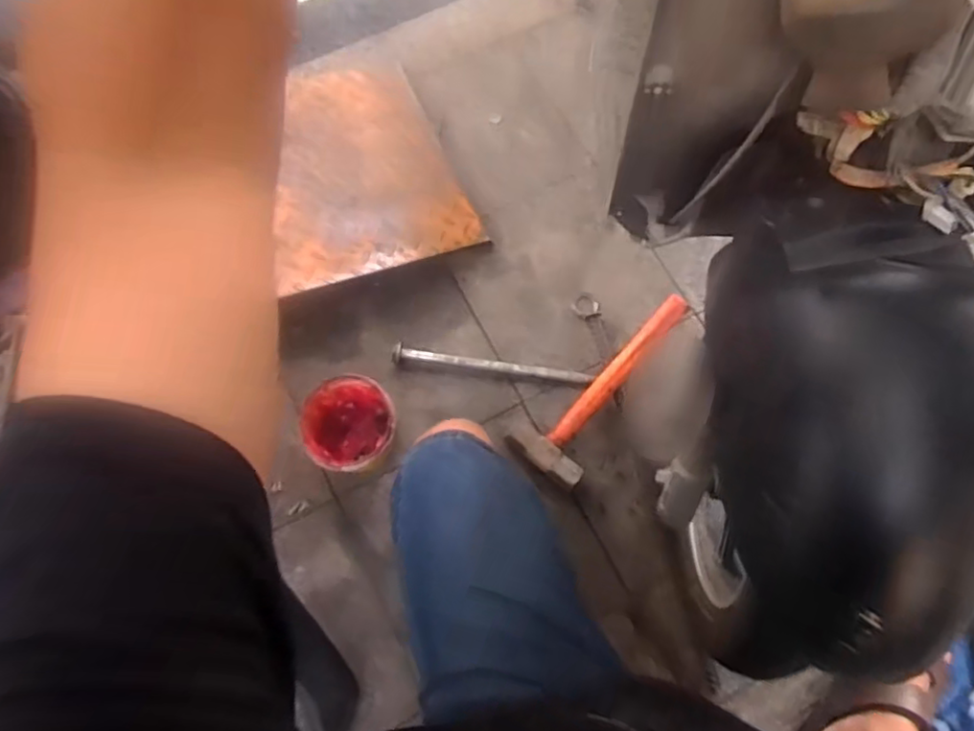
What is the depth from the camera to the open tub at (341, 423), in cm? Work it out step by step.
Edge pixels: (347, 374), (347, 472)
True size across the view ≈ 13.4 cm
Size in the image = 472 − 374 = 98 px
Focal length ≈ 650 px
Distance = focal length × true size ÷ size in the image = 650 × 13.4 ÷ 98 = 88.9 cm
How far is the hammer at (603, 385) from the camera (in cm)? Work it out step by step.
Edge pixels: (518, 452), (688, 307)
True size across the view ≈ 32.2 cm
Size in the image = √((688 − 518)² + (452 − 307)²) = 223 px
Distance = focal length × true size ÷ size in the image = 650 × 32.2 ÷ 223 = 93.9 cm
